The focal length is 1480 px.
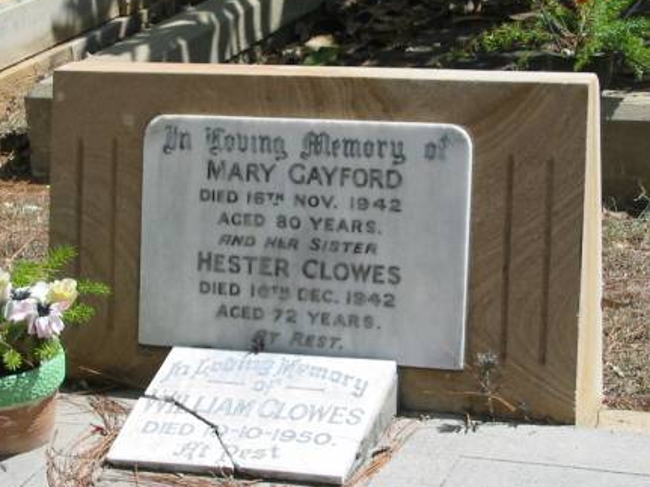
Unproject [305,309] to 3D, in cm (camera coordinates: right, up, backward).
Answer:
(-6, -21, -464)

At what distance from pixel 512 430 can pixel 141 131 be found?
4.96 feet

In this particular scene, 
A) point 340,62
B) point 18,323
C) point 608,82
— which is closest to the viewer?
point 18,323

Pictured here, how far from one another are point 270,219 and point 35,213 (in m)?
2.68

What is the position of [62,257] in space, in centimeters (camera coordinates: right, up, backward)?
(-81, -4, -454)

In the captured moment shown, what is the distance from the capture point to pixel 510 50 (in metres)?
8.58

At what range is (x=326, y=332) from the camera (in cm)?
463

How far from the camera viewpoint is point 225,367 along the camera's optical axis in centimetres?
460

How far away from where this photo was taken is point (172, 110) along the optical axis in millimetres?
4756

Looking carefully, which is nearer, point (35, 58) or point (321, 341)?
point (321, 341)

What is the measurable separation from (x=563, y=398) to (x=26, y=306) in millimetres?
1629

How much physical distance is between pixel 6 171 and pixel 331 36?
119 inches

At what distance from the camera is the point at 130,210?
482 centimetres

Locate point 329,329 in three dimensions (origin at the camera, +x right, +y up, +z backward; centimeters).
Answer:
(1, -27, -463)

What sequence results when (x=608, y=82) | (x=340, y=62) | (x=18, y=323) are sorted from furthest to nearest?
(x=340, y=62) > (x=608, y=82) > (x=18, y=323)

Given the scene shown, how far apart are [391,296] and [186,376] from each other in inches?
26.8

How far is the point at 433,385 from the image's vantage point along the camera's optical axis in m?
4.60

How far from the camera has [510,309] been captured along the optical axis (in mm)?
4507

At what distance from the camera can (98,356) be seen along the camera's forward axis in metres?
4.90

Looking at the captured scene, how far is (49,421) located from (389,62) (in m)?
5.26

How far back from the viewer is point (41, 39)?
28.7 feet

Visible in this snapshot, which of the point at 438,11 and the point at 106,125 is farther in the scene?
the point at 438,11

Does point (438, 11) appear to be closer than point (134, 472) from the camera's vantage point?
No
